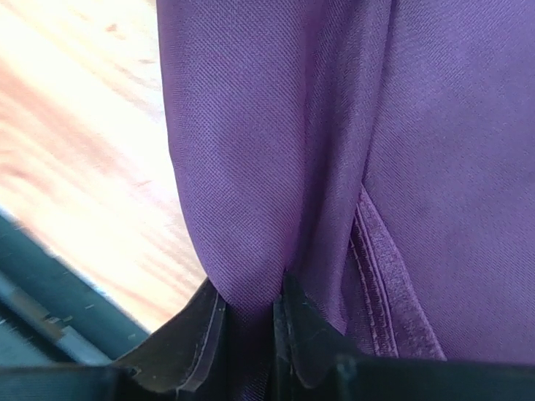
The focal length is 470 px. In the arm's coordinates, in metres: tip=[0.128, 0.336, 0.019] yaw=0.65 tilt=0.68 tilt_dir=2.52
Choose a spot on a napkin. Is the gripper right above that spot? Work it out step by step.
Napkin: pixel (501, 166)
Spot straight below the gripper: (253, 275)
Gap right in the picture ~ 0.072 m
Gap up in the picture ~ 0.037 m
Picture right, in the arm's axes = (cos(yaw), sin(yaw)) = (cos(0.65), sin(0.65)) = (0.796, 0.605)
Picture up, in the arm's axes = (-sin(yaw), cos(yaw)) = (-0.605, 0.796)
Move = gap right * picture right + gap up * picture up = 0.072 * (0.796, 0.605) + 0.037 * (-0.605, 0.796) = (0.035, 0.073) m
New position = tip + move = (0.128, 0.336) + (0.035, 0.073) = (0.163, 0.409) m
Distance to move = sqrt(0.035**2 + 0.073**2) = 0.081 m
Lined up (within 0.02 m)? 0.081 >= 0.02, so no
